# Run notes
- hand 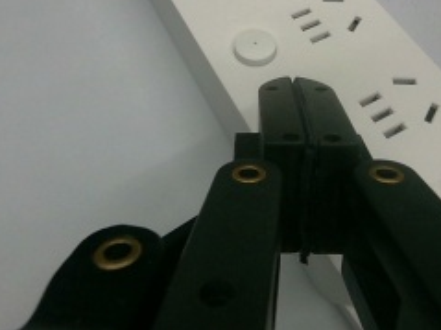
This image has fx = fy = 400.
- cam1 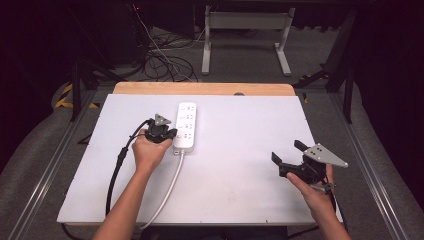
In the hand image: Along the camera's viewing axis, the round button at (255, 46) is 14 centimetres out.
